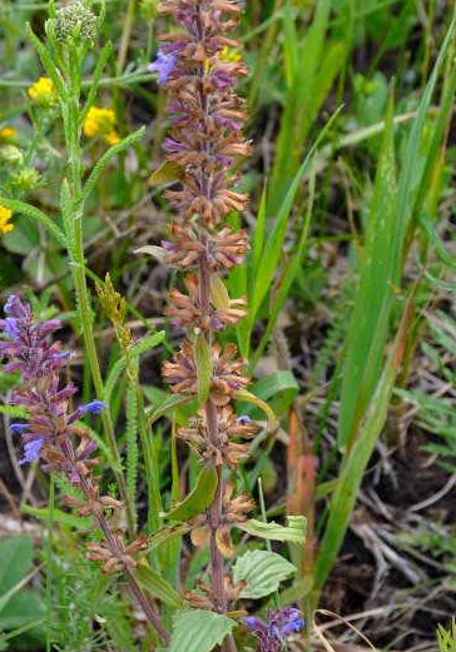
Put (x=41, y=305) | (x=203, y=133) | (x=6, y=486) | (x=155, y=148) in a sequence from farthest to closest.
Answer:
(x=155, y=148)
(x=6, y=486)
(x=41, y=305)
(x=203, y=133)

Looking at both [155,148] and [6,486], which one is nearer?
[6,486]

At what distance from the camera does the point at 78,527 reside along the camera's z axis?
1840 mm

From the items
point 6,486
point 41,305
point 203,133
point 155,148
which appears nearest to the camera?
point 203,133

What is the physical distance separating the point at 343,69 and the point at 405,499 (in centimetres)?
128

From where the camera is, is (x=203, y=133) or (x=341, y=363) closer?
(x=203, y=133)

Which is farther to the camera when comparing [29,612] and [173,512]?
[29,612]

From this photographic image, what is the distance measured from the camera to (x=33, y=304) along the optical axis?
2.02 metres

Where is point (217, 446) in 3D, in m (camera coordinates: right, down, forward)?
(-0.01, 0.17, 1.45)

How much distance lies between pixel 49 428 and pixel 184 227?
13.6 inches

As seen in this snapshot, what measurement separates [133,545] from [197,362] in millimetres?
318

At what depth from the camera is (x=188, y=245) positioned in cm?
135

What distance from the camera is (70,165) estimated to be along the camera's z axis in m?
1.56

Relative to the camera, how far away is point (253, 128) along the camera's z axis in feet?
10.9

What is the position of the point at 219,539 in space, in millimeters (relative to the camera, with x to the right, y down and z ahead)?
(-11, 305, 1490)

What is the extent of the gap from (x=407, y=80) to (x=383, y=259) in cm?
129

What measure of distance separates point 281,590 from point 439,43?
174 centimetres

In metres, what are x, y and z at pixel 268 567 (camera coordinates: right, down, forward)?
(0.06, 0.36, 1.54)

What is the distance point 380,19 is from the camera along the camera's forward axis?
3.40m

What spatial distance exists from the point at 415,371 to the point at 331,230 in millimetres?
531

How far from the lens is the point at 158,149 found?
310cm

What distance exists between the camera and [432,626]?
2.33m

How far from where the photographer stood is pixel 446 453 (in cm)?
234
